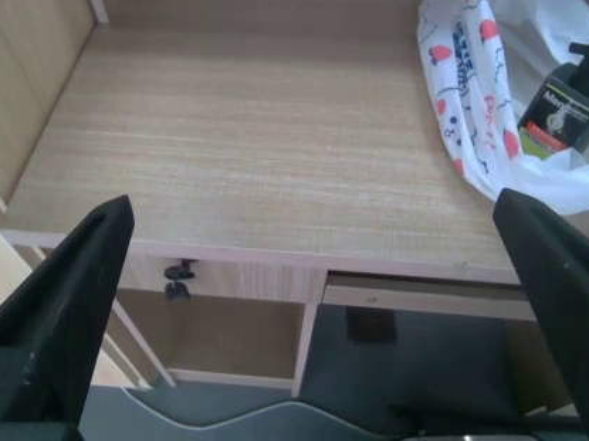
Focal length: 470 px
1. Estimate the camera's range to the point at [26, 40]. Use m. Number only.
0.435
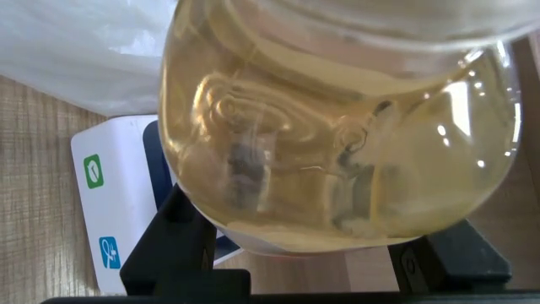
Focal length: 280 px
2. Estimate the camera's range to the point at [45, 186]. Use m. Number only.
0.135
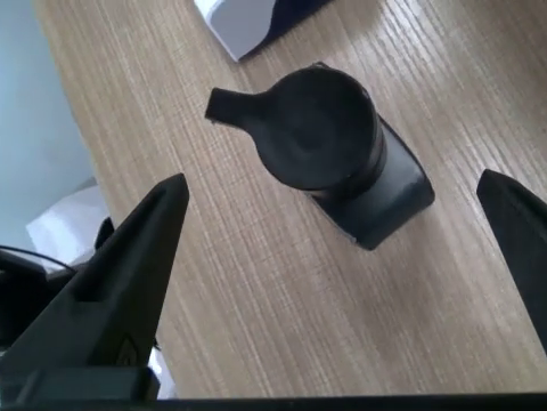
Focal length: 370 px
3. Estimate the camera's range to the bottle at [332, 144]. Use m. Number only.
0.095
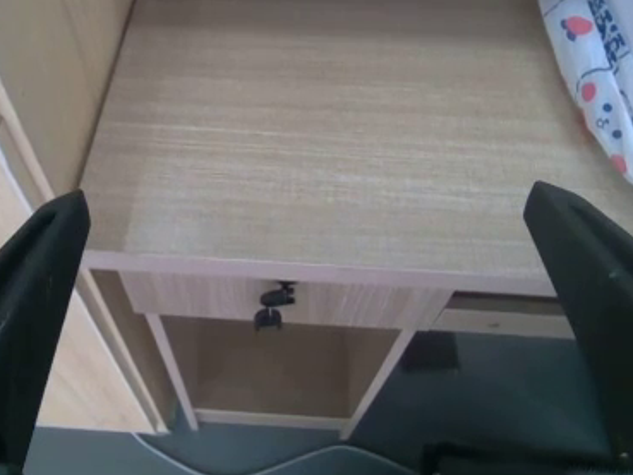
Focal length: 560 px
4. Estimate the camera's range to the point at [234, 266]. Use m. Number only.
0.407
